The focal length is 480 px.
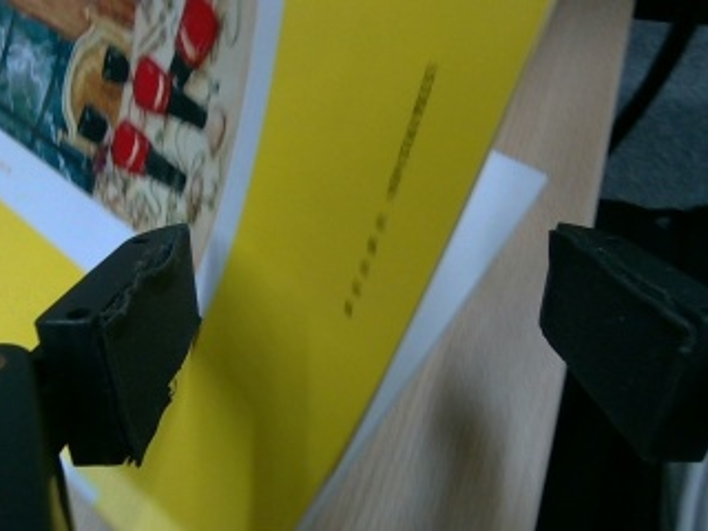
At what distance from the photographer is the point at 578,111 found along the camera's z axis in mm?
182

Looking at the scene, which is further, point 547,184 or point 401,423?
point 547,184

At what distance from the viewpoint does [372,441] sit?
0.402ft

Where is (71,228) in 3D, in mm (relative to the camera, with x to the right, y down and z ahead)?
(-87, -11, 145)

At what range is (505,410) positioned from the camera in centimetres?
12.7

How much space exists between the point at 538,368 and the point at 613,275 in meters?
0.063

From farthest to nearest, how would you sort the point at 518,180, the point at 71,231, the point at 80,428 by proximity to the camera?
the point at 518,180 → the point at 71,231 → the point at 80,428

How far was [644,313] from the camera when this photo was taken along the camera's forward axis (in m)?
0.070

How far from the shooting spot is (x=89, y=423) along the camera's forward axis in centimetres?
6.1

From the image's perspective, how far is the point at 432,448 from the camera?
12.2cm

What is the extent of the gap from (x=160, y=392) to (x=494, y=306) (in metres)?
0.099

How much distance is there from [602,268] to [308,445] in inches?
2.92

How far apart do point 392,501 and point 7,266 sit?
0.131 meters

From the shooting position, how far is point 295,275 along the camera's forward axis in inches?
4.43

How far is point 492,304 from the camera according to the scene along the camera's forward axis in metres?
0.142

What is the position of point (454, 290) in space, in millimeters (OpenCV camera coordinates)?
(30, 8, 145)

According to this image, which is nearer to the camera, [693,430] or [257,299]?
[693,430]

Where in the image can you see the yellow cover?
(390, 222)
